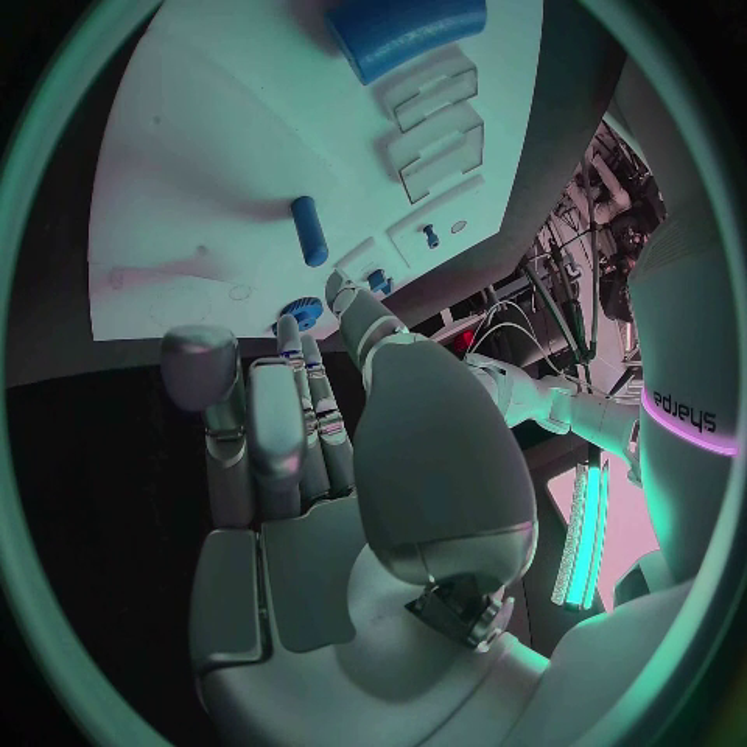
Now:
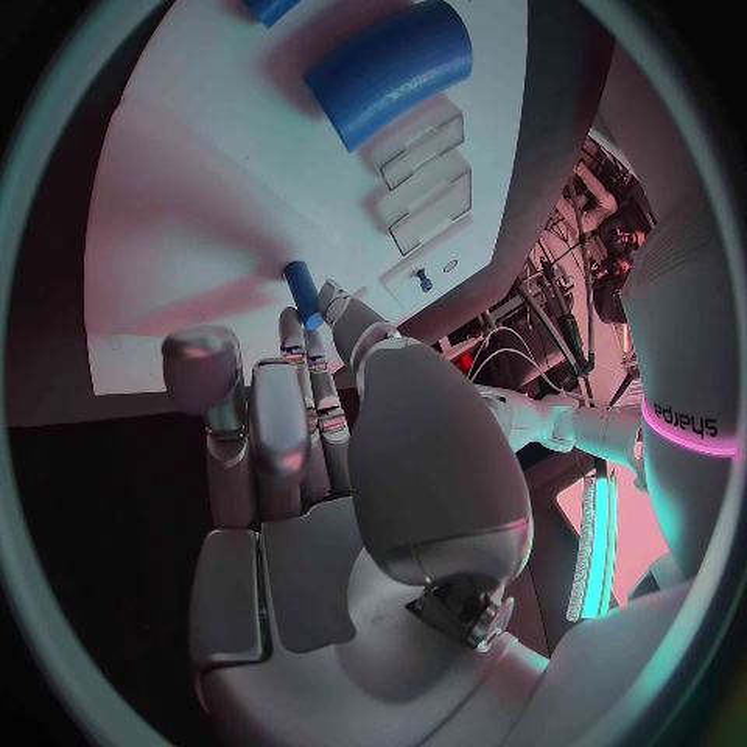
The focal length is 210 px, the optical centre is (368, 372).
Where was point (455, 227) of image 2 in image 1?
[465, 185]
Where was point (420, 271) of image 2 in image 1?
[428, 227]
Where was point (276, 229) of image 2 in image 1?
[285, 163]
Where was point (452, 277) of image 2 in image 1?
[459, 240]
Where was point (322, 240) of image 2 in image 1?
[331, 180]
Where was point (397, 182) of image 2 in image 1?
[409, 126]
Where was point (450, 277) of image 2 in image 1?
[457, 239]
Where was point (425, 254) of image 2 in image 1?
[434, 209]
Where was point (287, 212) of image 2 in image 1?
[297, 146]
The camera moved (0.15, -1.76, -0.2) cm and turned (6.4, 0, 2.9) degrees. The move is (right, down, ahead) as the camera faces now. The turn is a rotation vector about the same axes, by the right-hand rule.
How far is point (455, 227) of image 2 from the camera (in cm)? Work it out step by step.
In image 1: (465, 185)
Lens distortion: too large to triangulate
Depth ≈ 18.6 cm
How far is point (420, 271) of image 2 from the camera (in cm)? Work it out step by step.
In image 1: (428, 227)
Lens distortion: too large to triangulate
Depth ≈ 22.5 cm
